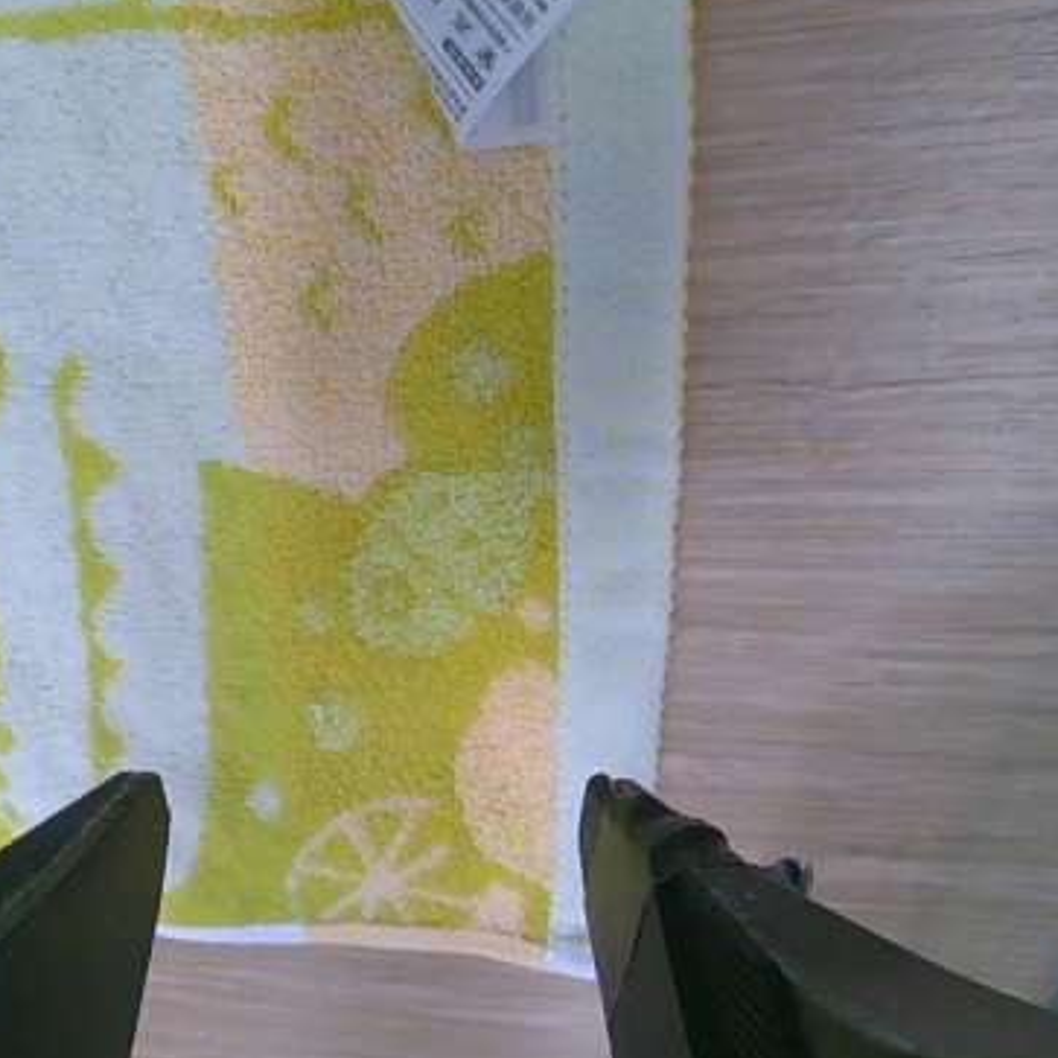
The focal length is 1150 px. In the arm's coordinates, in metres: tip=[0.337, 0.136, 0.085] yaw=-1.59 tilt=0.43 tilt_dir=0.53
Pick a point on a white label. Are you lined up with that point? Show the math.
White label: pixel (479, 16)
Going straight down, the gripper lands at: (465, 570)
Offset right in the image ~ 0.000 m
Offset up in the image ~ 0.089 m
Image right, in the arm's axes = (cos(yaw), sin(yaw)) = (cos(-1.59), sin(-1.59)) = (-0.019, -1.000)
Image up, in the arm's axes = (-sin(yaw), cos(yaw)) = (1.000, -0.019)
Move = offset right * image right + offset up * image up = 0.000 * (-0.019, -1.000) + 0.089 * (1.000, -0.019) = (0.089, -0.002) m
New position = tip + move = (0.337, 0.136) + (0.089, -0.002) = (0.426, 0.134) m
Length of the move = sqrt(0.089**2 + (-0.002)**2) = 0.089 m
Lined up (within 0.02 m)? 0.089 >= 0.02, so no
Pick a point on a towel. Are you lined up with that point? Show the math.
Towel: pixel (18, 380)
Going straight down, the gripper lands at: (465, 570)
Offset right in the image ~ -0.084 m
Offset up in the image ~ 0.030 m
Image right, in the arm's axes = (cos(yaw), sin(yaw)) = (cos(-1.59), sin(-1.59)) = (-0.019, -1.000)
Image up, in the arm's axes = (-sin(yaw), cos(yaw)) = (1.000, -0.019)
Move = offset right * image right + offset up * image up = -0.084 * (-0.019, -1.000) + 0.030 * (1.000, -0.019) = (0.032, 0.083) m
New position = tip + move = (0.337, 0.136) + (0.032, 0.083) = (0.369, 0.219) m
Length of the move = sqrt(0.032**2 + 0.083**2) = 0.089 m
Lined up (within 0.02 m)? 0.089 >= 0.02, so no
